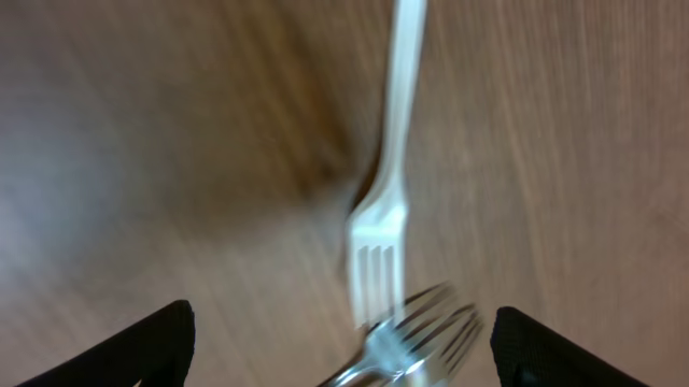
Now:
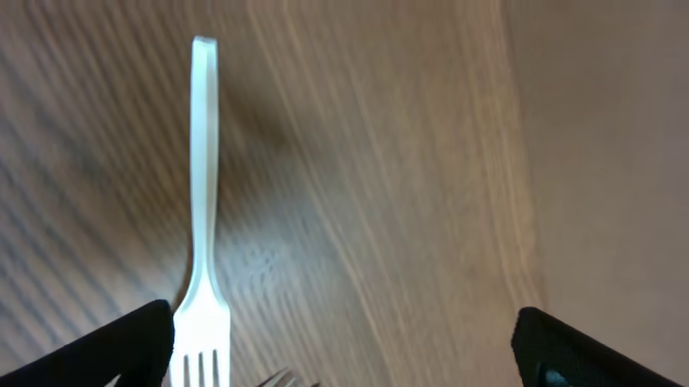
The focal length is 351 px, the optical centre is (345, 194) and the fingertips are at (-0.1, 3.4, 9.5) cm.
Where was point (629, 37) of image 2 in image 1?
out of view
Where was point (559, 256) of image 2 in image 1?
out of view
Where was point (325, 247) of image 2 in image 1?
[507, 165]
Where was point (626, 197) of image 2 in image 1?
out of view
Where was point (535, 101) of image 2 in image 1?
out of view
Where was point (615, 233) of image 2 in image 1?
out of view
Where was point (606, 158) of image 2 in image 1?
out of view
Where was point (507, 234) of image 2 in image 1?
out of view
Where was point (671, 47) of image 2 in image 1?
out of view
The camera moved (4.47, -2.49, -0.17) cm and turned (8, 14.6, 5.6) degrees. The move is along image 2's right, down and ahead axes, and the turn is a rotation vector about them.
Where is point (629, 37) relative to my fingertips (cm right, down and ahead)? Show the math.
In image 1: out of view, so can't triangulate
Depth by eye ≈ 18.2 cm
Right of the camera ≈ 14.9 cm
Down from the camera ≈ -8.3 cm
From the fingertips = (right, down, depth) - fingertips = (14.9, -8.3, 18.2) - (-0.1, 3.4, 9.5) = (15.0, -11.7, 8.7) cm
Between the fingers? no
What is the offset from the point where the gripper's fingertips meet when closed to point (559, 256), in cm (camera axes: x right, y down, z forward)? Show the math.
In image 1: out of view, so can't triangulate
Depth by eye ≈ 27.6 cm
Right of the camera ≈ 17.0 cm
Down from the camera ≈ 4.9 cm
From the fingertips = (right, down, depth) - fingertips = (17.0, 4.9, 27.6) - (-0.1, 3.4, 9.5) = (17.1, 1.5, 18.1) cm
Between the fingers? no
